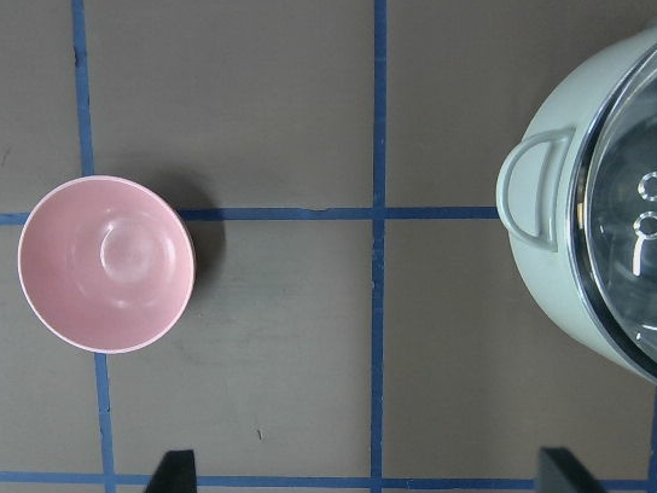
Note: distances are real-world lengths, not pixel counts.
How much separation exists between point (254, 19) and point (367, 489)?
40.9 cm

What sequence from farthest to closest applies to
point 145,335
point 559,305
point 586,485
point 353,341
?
point 353,341, point 145,335, point 559,305, point 586,485

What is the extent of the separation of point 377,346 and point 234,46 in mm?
272

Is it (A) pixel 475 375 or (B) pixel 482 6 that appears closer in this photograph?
(B) pixel 482 6

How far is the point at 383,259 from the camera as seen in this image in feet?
1.526

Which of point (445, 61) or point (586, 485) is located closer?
point (586, 485)

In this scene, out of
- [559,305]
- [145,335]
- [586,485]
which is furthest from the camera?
[145,335]

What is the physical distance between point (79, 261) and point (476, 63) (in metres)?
0.357

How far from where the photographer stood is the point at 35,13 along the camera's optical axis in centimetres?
44.9

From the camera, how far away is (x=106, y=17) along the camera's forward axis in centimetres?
44.8

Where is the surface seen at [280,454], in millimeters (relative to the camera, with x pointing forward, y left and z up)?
(490, 42, -185)

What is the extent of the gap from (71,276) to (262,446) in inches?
8.59

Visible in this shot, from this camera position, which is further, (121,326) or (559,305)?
(121,326)

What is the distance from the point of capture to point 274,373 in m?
0.481

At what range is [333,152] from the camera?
0.455m

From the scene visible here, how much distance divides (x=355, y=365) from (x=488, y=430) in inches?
5.05

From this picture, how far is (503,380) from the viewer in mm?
475

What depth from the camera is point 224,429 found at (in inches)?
19.25

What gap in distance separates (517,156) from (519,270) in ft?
0.404

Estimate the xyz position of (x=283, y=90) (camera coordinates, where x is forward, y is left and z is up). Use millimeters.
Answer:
(450, 36, 125)

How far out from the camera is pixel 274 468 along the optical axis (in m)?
0.492

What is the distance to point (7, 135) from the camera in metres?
0.462

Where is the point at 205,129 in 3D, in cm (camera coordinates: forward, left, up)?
(45.6, 10.0, 9.5)
